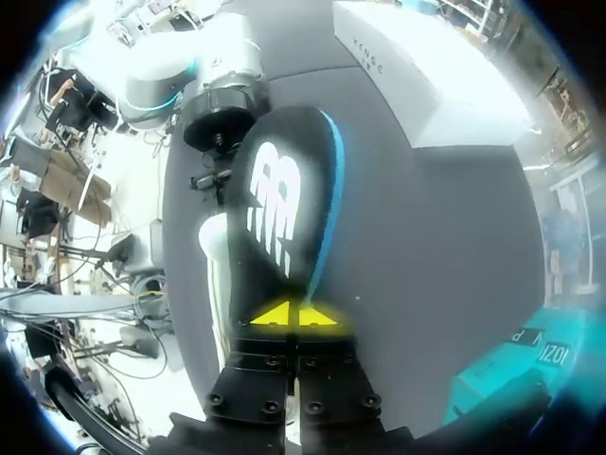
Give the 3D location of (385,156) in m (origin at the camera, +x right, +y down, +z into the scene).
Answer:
(0.117, -0.096, 0.232)

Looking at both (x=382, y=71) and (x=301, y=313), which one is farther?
(x=382, y=71)

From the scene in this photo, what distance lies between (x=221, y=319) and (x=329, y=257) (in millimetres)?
133

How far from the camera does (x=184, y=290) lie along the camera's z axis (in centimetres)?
24.2

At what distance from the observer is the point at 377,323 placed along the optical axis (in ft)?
0.659

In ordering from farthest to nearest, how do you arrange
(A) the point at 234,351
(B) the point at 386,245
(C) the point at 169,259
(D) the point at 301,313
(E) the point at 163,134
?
(E) the point at 163,134 > (C) the point at 169,259 > (B) the point at 386,245 > (D) the point at 301,313 > (A) the point at 234,351

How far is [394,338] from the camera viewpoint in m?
0.193

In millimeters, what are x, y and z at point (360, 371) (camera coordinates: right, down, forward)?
(25, 56, 62)

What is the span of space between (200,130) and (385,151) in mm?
223

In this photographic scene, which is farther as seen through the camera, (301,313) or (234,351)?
(301,313)

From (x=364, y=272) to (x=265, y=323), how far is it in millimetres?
155

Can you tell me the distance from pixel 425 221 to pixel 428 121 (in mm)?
124

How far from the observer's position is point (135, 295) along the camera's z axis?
0.722 meters

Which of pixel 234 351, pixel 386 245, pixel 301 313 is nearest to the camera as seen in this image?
pixel 234 351

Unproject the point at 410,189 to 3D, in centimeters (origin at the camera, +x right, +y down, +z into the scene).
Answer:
(14.4, -5.1, 22.1)

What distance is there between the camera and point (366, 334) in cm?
20.0

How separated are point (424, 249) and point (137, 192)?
6.099 ft

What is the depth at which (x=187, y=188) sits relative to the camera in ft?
0.883

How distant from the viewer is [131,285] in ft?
2.557

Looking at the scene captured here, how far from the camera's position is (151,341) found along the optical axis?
0.668m

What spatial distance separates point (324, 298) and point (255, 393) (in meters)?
0.172

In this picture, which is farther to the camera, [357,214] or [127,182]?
[127,182]

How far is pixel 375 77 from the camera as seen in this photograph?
0.243 meters
